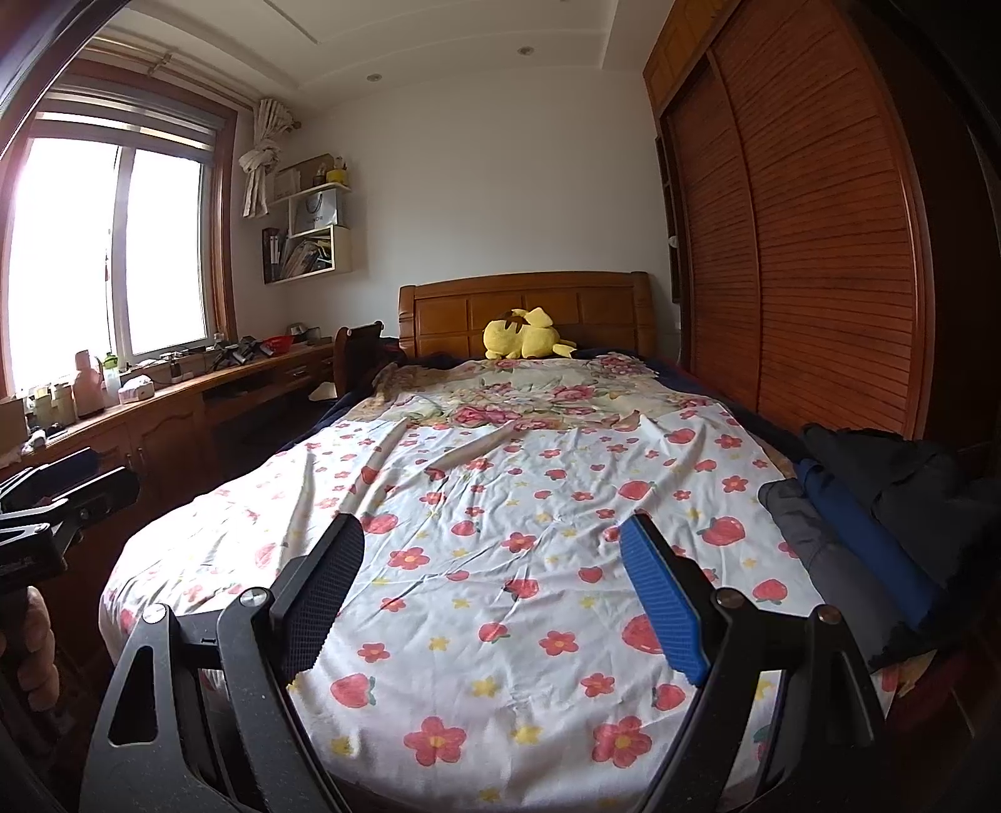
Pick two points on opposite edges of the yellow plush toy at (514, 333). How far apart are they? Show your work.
Actual size ≈ 36.1 cm
Opposite edges: (483, 334), (558, 332)
Size in pixels = √((558 - 483)² + (334 - 332)²) = 75 px
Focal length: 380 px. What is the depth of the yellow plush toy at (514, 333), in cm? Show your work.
Distance = focal length · actual size / size in pixels = 380 · 36.1 / 75 = 182.9 cm
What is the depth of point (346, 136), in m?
1.761
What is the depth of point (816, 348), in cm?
68.0
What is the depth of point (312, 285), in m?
2.076
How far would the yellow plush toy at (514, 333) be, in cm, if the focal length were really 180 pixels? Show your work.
Distance = focal length · actual size / size in pixels = 180 · 36.1 / 75 = 86.6 cm
